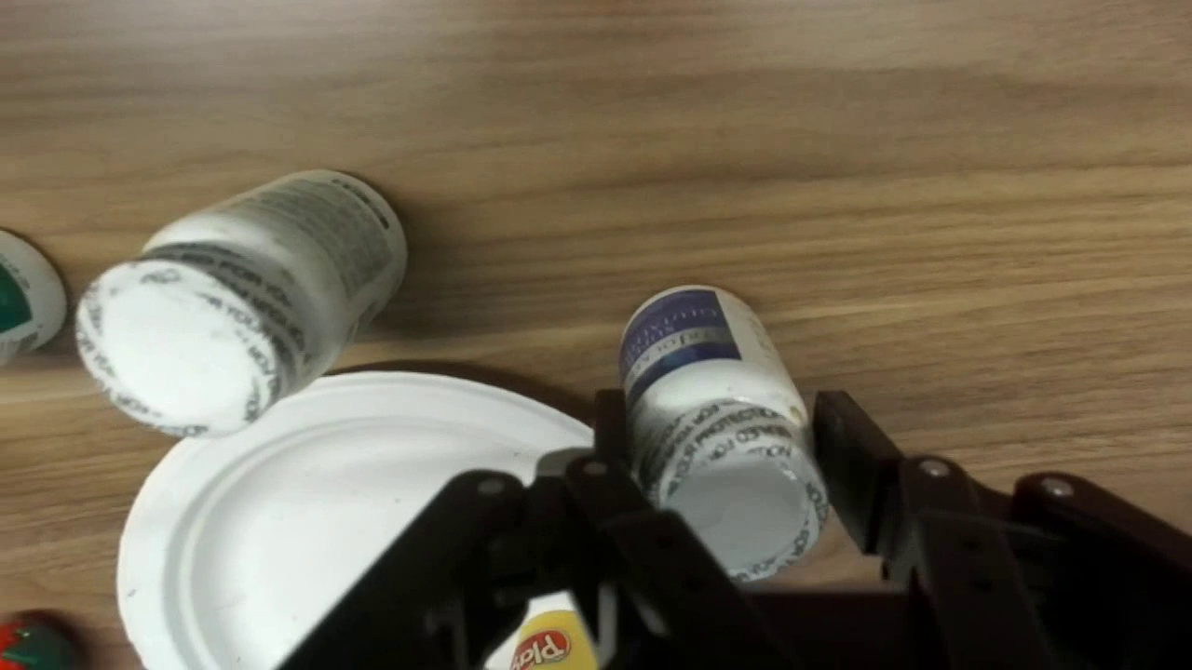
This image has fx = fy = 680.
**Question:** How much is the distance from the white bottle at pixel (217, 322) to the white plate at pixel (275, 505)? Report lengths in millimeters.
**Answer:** 140

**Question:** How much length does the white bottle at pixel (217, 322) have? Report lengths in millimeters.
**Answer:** 86

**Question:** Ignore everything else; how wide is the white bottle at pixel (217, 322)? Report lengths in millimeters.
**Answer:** 43

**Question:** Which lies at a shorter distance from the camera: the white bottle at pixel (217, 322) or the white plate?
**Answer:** white bottle

